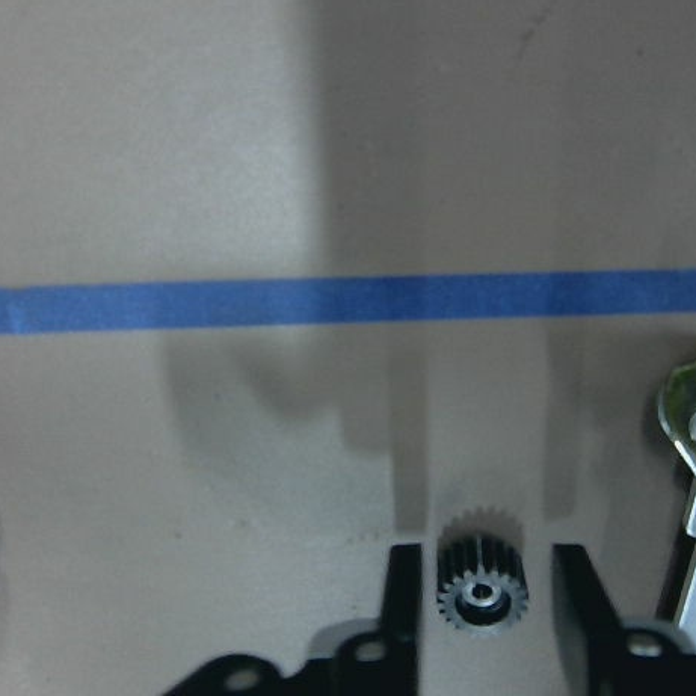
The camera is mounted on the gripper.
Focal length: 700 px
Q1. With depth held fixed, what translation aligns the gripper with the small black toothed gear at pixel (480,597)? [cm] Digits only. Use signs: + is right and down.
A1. -0.1, +0.6

